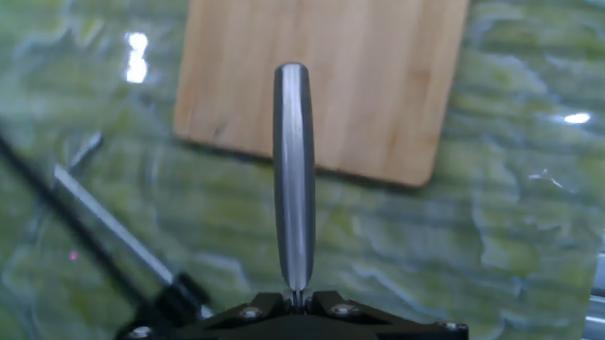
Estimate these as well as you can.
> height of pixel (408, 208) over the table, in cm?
~0.0 centimetres
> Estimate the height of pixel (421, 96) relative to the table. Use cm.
~1.6 centimetres
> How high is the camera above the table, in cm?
~43.8 centimetres
